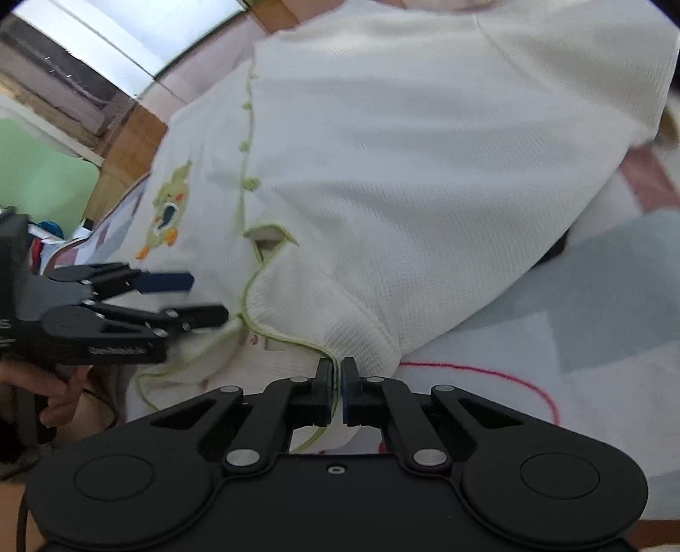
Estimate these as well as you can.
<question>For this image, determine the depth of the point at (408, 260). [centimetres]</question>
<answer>about 17.0 cm</answer>
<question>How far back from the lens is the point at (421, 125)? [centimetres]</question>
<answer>about 19.7 cm</answer>
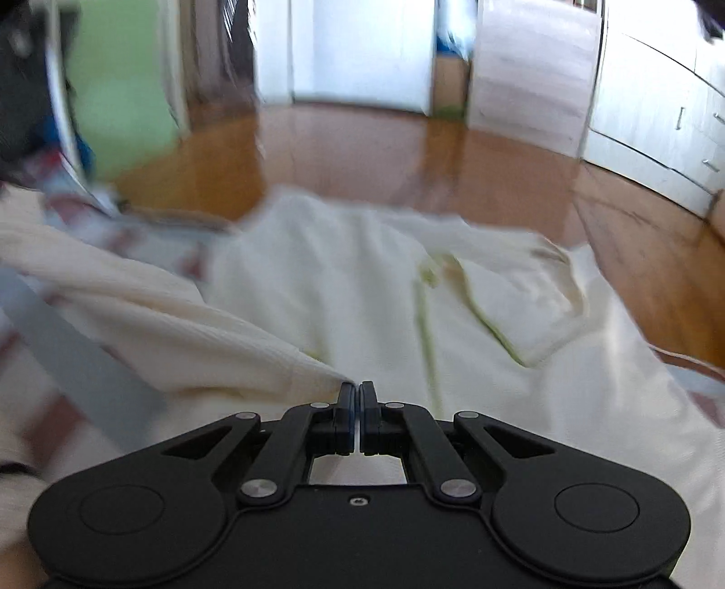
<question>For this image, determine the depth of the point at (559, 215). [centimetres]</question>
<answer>about 46.9 cm</answer>
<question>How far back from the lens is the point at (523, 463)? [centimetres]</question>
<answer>about 6.1 cm</answer>
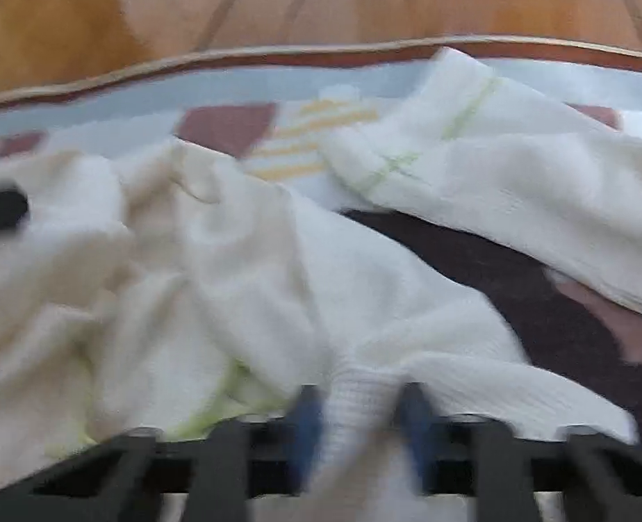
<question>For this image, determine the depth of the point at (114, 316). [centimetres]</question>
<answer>about 19.2 cm</answer>
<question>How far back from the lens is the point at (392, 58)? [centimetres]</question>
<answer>about 28.5 cm</answer>
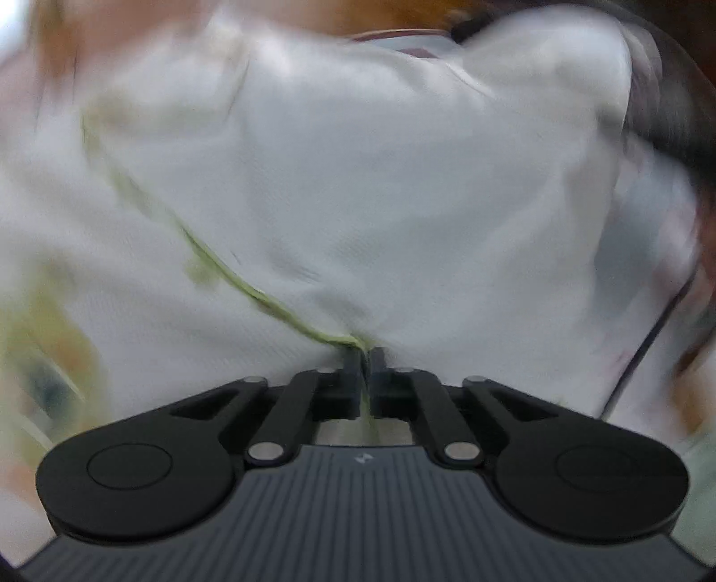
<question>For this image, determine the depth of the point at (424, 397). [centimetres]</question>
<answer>about 9.2 cm</answer>
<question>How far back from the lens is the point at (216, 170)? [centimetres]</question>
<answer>about 20.2 cm</answer>
